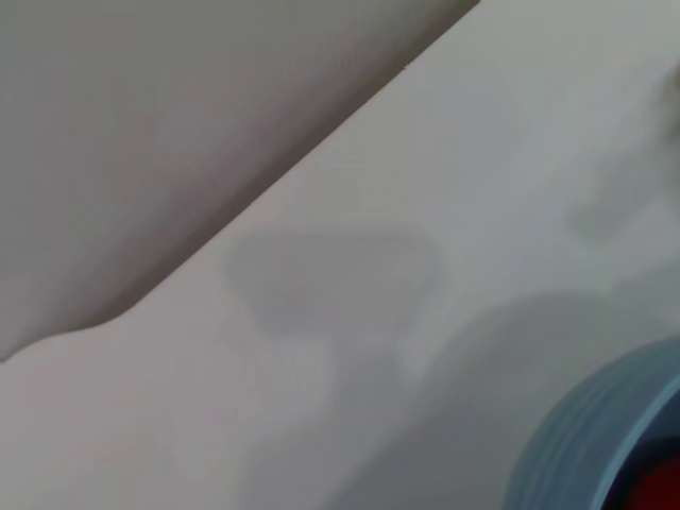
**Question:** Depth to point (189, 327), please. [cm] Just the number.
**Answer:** 31.9

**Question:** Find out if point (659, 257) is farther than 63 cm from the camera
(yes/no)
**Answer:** no

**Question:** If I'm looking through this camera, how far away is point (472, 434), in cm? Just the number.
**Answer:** 28.4

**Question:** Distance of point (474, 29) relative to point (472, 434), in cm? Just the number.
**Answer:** 21.7

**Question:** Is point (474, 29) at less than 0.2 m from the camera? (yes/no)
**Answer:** no

